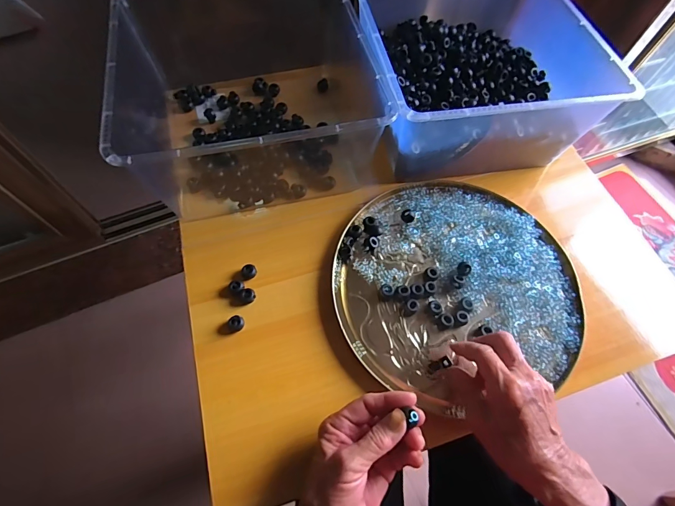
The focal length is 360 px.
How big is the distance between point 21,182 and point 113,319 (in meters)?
0.38

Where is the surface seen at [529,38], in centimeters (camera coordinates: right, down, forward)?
(30.7, -34.2, 56.1)

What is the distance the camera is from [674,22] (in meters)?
0.61

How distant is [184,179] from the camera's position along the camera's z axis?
0.49m

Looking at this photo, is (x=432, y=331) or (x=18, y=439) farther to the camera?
(x=18, y=439)

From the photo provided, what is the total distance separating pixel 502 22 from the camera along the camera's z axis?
0.61 m

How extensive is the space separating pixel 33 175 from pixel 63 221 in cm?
14.4

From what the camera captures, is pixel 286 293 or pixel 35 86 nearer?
pixel 286 293

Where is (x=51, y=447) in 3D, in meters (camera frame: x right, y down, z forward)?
(-0.653, 0.444, 0.858)

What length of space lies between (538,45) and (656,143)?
1005 millimetres

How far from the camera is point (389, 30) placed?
1.840ft

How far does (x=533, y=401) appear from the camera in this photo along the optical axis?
1.017ft

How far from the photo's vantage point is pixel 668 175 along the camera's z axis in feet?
3.93

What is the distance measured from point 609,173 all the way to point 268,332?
1.36m

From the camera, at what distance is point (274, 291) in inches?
17.12

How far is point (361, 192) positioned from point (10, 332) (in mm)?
956

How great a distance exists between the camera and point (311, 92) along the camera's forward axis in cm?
59.3

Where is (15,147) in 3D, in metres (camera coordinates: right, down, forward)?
(-0.623, -0.205, 0.714)

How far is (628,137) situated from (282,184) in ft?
3.78

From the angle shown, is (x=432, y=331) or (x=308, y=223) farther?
(x=308, y=223)

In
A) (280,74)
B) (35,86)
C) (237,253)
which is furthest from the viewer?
(35,86)

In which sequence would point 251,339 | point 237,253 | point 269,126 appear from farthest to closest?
point 269,126 → point 237,253 → point 251,339

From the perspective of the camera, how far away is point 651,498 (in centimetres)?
83.8
